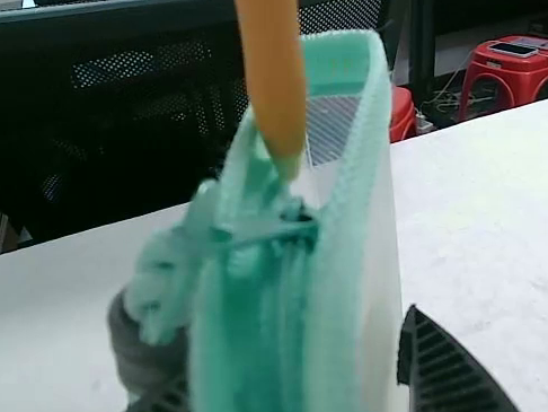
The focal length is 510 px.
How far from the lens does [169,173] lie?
0.56 meters

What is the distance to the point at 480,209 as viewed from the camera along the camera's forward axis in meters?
0.42

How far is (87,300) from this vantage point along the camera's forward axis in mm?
412

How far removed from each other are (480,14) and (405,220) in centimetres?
178.8

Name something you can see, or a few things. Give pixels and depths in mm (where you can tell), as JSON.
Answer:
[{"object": "teal zip pouch", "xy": [284, 324]}, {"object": "red stool", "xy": [514, 69], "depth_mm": 1458}, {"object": "pen", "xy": [268, 52]}, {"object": "black mesh chair", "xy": [115, 98]}]

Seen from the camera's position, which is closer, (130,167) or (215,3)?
(215,3)

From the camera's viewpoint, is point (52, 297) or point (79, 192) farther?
point (79, 192)

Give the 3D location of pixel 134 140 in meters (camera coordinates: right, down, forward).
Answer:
(-0.138, -0.065, 0.522)

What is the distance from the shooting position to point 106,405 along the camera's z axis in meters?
0.32

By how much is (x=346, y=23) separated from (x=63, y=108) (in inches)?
10.85

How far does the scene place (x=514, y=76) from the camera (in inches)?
57.59

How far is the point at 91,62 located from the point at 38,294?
194 millimetres

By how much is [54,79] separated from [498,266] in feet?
1.26

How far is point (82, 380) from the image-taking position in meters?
0.34

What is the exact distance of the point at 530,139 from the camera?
50.1 cm

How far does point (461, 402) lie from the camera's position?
10.2 centimetres

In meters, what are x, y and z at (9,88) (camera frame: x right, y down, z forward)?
(-0.217, -0.096, 0.439)
